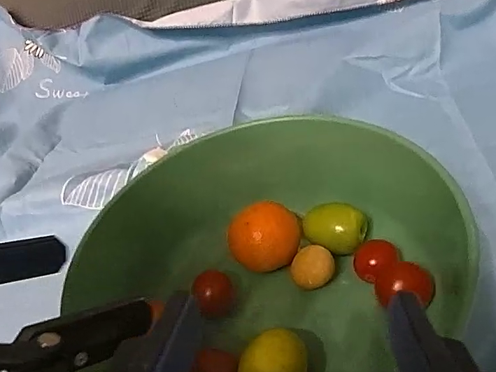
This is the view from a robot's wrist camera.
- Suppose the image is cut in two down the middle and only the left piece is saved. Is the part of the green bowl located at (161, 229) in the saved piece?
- yes
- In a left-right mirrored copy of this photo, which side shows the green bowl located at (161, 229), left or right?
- right
